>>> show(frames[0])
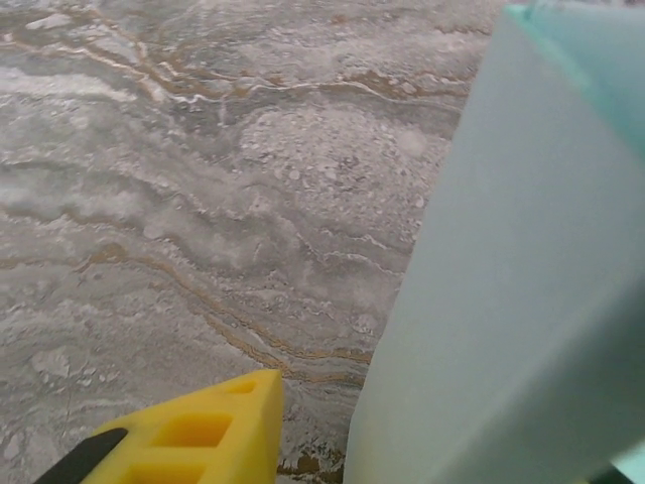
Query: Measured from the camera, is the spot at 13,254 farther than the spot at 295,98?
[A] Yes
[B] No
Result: [B]
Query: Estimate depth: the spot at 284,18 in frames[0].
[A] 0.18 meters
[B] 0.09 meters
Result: [A]
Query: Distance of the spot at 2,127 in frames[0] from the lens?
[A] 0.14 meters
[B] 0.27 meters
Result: [A]
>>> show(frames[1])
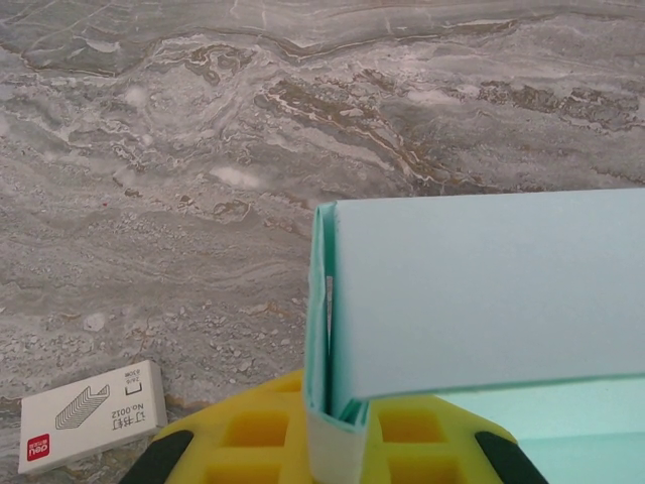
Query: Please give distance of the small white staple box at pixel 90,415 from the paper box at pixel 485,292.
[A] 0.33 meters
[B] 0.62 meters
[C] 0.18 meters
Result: [C]
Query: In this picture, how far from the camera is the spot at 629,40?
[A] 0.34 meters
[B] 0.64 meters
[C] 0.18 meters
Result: [A]
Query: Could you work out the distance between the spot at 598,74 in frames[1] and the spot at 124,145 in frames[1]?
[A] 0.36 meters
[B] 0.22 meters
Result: [A]
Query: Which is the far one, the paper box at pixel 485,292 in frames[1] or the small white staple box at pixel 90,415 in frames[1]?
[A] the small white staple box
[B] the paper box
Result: [A]
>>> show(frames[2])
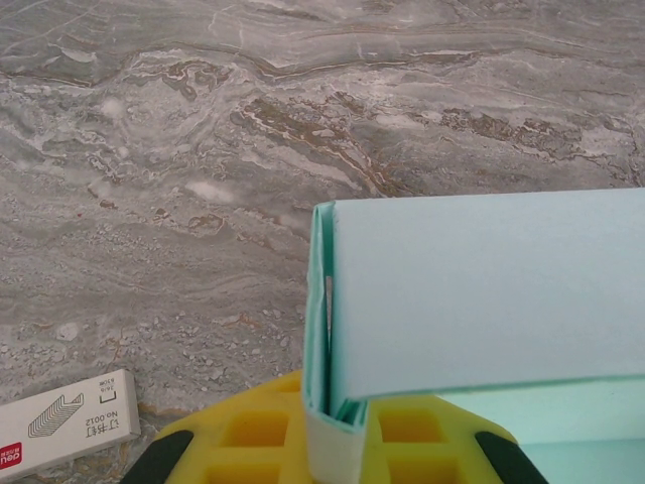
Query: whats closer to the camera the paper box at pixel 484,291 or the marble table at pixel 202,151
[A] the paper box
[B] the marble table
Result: [A]
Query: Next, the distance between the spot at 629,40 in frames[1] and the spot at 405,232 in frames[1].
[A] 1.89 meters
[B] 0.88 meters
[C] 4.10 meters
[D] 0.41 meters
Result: [D]
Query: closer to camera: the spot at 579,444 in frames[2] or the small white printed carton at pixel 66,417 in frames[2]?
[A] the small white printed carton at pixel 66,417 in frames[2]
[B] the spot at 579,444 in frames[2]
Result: [B]
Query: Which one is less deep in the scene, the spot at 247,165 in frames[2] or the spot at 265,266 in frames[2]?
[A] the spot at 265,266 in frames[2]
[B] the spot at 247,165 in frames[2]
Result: [A]
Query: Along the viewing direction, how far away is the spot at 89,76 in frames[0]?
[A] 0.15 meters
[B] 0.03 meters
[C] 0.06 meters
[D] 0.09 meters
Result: [A]
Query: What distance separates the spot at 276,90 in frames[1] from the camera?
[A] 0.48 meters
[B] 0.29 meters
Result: [B]
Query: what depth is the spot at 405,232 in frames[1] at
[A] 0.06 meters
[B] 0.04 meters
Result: [A]
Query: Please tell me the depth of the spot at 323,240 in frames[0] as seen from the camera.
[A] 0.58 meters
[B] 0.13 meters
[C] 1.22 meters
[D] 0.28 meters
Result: [B]
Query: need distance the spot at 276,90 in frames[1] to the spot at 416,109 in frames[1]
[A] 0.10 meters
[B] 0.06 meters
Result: [A]
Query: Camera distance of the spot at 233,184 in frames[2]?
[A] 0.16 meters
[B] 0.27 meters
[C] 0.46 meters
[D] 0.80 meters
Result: [B]
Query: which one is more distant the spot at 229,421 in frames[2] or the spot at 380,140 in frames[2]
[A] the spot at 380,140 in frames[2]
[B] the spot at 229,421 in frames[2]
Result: [A]
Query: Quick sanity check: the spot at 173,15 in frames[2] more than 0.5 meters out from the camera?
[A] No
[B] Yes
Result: [A]
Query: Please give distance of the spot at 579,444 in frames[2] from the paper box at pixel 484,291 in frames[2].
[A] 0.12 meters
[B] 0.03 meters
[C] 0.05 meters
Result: [A]
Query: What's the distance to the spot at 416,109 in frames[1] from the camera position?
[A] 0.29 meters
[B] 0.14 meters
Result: [A]
